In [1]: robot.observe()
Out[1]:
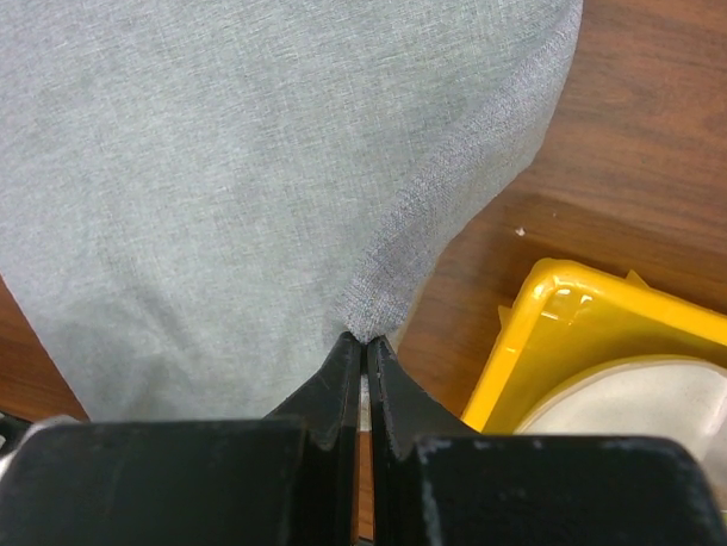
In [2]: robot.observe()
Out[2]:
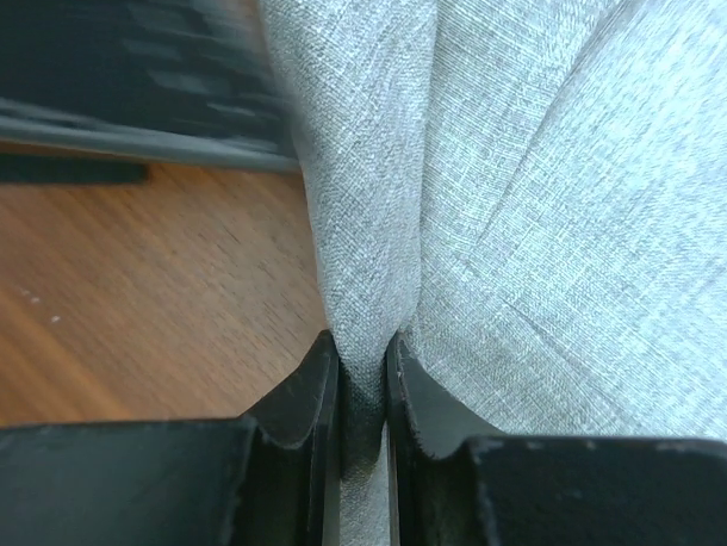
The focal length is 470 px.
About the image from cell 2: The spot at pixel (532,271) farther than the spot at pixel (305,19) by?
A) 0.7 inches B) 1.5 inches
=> B) 1.5 inches
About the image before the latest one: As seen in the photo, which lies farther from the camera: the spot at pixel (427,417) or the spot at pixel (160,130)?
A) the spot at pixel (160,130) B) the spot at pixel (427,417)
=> A) the spot at pixel (160,130)
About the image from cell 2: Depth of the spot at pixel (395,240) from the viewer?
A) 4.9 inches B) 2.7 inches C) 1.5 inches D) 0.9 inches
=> A) 4.9 inches
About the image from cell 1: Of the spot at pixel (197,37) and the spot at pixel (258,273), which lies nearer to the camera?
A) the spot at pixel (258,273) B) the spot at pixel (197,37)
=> B) the spot at pixel (197,37)
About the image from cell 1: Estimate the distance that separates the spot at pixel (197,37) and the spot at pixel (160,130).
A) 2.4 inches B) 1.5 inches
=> A) 2.4 inches
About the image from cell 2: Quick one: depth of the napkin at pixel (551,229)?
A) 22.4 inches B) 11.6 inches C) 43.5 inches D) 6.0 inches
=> D) 6.0 inches
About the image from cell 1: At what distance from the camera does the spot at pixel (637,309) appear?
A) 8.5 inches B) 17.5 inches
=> A) 8.5 inches
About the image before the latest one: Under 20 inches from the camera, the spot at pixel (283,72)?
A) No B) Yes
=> B) Yes
